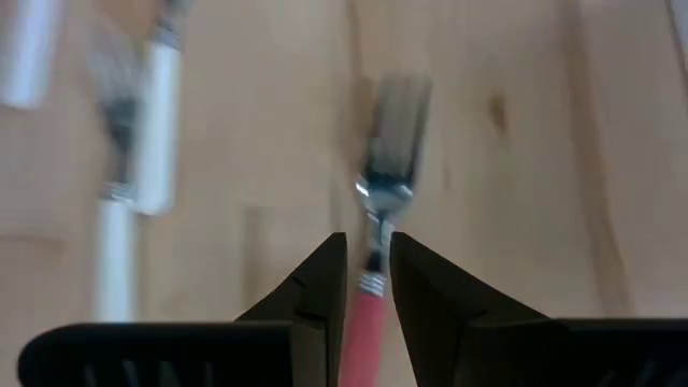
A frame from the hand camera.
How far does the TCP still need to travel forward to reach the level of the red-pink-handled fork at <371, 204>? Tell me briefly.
The approach-axis offset between the TCP and the red-pink-handled fork at <371, 204> is 5.8 centimeters.

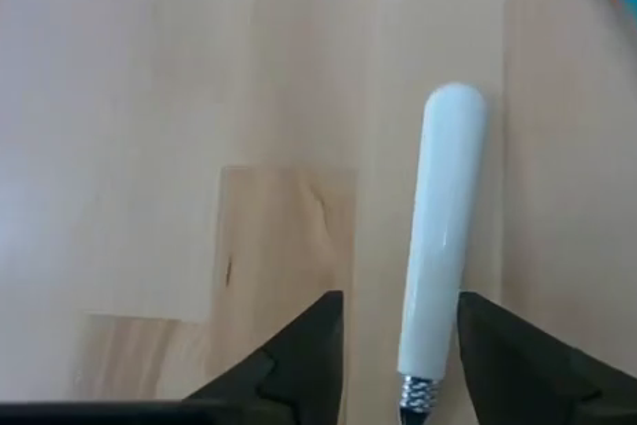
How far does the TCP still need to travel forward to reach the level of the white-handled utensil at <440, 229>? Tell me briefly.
The approach-axis offset between the TCP and the white-handled utensil at <440, 229> is 2.6 centimeters.

